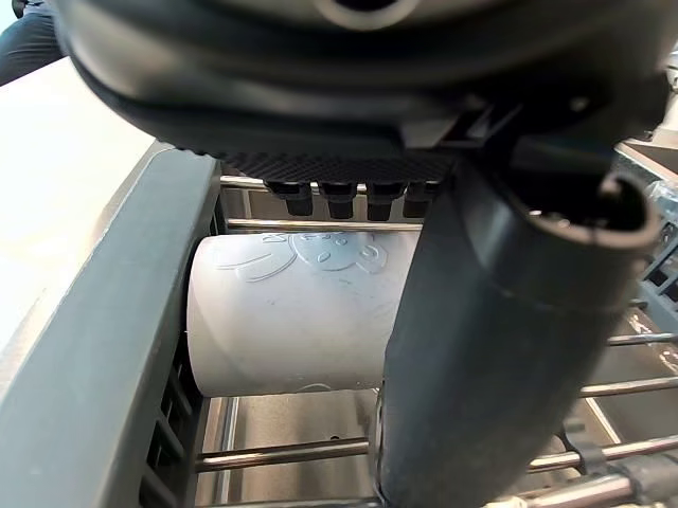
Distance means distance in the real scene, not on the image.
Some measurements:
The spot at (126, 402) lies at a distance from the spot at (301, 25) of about 10 centimetres.
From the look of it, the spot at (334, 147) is 5 centimetres from the camera.
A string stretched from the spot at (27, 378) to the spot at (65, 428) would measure 2 centimetres.
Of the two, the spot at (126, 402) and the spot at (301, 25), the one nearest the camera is the spot at (301, 25).
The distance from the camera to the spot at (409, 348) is 7 centimetres.
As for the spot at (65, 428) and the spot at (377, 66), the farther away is the spot at (65, 428).
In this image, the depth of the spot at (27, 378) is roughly 9 centimetres.
